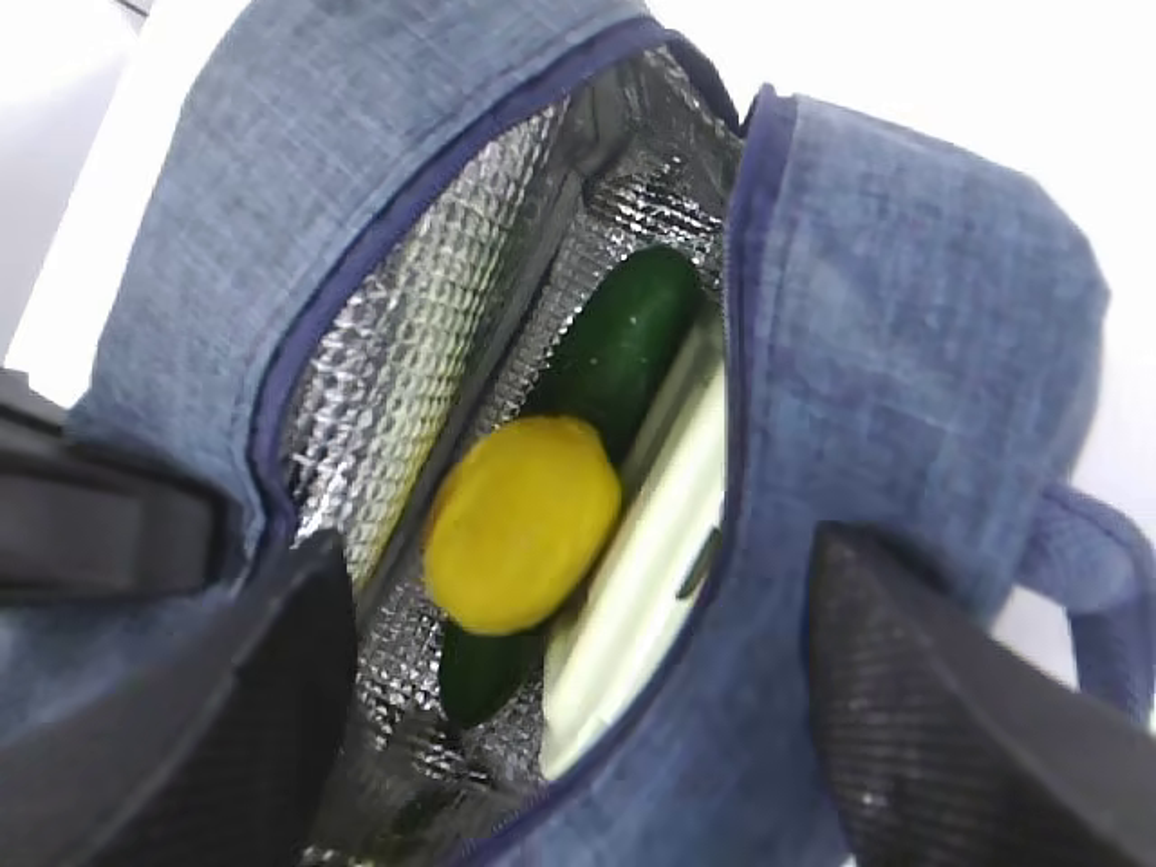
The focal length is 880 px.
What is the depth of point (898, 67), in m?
0.311
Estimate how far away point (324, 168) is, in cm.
13.0
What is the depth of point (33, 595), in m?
0.162
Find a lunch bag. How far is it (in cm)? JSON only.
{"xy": [403, 185], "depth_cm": 12.5}
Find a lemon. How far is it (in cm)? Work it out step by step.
Pixel: (524, 513)
Edges: (446, 611), (594, 429)
Size in pixels = sqrt((594 - 446)^2 + (611 - 429)^2) = 235 px
Physical size ≈ 6.3 cm
Distance from the camera = focal length * physical size / size in pixels = 880 * 6.3 / 235 = 23.6 cm
